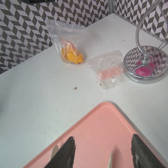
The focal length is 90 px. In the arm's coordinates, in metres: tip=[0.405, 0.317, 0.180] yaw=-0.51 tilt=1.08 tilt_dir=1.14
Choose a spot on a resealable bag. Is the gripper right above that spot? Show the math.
Resealable bag: at (63, 33)
Where the gripper would land: (108, 151)
Offset right in the picture ≈ -0.149 m
Offset up in the picture ≈ 0.368 m
Picture right, in the arm's axes = (cos(yaw), sin(yaw)) = (cos(-0.51), sin(-0.51)) = (0.873, -0.488)
Picture up, in the arm's axes = (-sin(yaw), cos(yaw)) = (0.488, 0.873)
Move = offset right × picture right + offset up × picture up = -0.149 × (0.873, -0.488) + 0.368 × (0.488, 0.873) = (0.050, 0.394) m
Goal = tip + move = (0.405, 0.317) + (0.050, 0.394) = (0.455, 0.711) m
Distance to move = √(0.050² + 0.394²) = 0.397 m
Lined up (within 0.02 m)? 0.397 ≥ 0.02, so no
